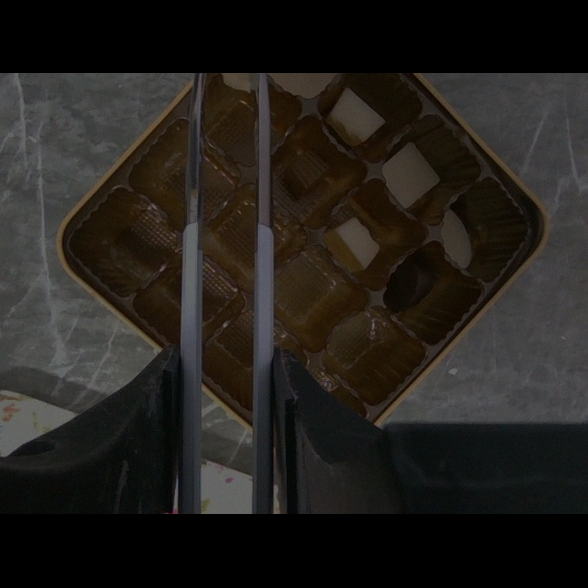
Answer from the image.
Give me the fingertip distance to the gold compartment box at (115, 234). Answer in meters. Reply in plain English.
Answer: Distance is 0.147 meters.
